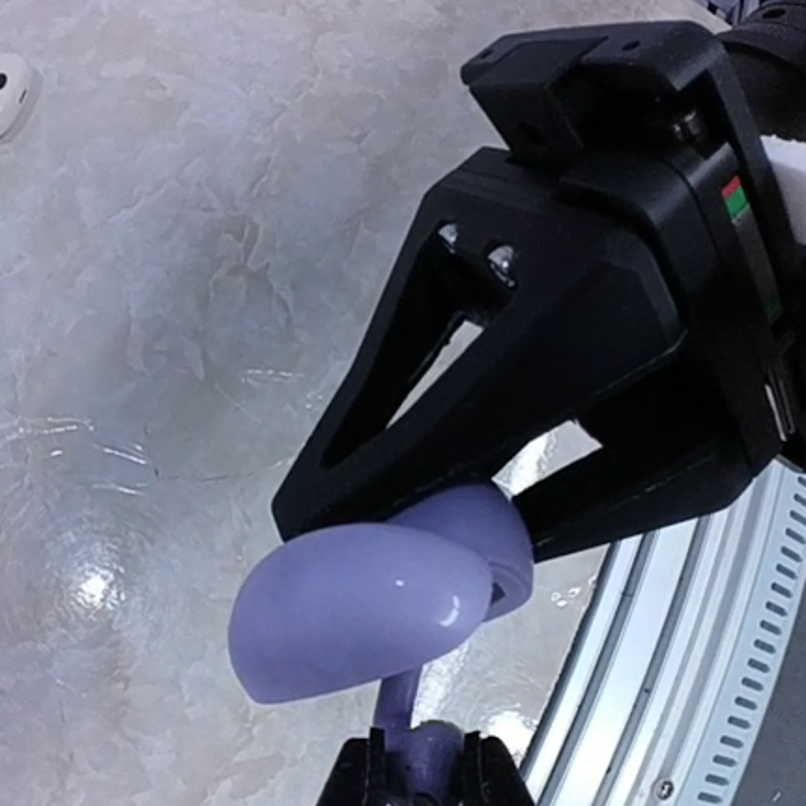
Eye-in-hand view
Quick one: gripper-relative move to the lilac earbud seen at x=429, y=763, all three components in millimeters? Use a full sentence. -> The arm brings its fingertips to the lilac earbud seen at x=429, y=763 by translating the gripper 1 millimetre right, 5 millimetres up and 4 millimetres back.
